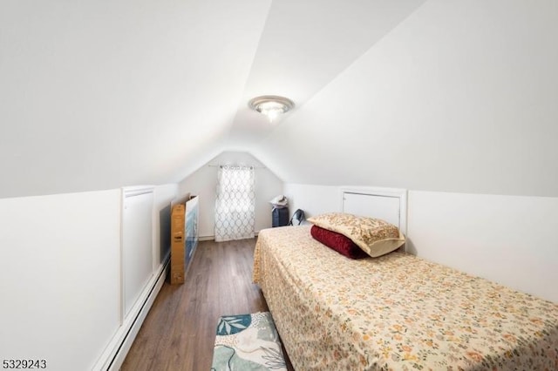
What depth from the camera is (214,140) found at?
2.63 metres

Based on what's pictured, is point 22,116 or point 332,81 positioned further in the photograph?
point 332,81

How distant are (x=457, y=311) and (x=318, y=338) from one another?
0.63 meters

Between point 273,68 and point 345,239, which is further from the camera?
point 345,239

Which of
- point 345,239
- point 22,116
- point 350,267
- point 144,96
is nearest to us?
point 22,116

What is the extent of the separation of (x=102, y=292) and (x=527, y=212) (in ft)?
8.12

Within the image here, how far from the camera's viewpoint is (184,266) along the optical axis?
260 centimetres

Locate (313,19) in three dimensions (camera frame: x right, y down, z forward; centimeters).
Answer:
(14, -69, 86)

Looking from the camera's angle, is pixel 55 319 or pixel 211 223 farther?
pixel 211 223

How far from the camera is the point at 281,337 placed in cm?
156

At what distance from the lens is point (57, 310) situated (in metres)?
0.94

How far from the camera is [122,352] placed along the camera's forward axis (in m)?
1.43

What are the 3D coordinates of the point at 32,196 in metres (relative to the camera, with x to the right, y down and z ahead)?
(-0.99, 0.04, 0.83)

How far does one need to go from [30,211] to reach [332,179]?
8.06 feet

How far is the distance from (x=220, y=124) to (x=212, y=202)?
106 inches

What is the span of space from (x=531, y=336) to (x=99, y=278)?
2.10m

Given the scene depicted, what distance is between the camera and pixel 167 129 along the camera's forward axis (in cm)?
134

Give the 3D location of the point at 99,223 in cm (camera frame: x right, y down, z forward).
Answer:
(-112, 24, 129)

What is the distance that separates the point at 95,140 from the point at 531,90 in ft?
5.58

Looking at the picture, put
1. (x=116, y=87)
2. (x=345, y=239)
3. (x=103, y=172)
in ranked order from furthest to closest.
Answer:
(x=345, y=239)
(x=103, y=172)
(x=116, y=87)

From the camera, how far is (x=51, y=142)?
26.9 inches

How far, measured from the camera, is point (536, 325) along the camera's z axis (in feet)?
2.66

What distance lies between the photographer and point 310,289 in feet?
3.74
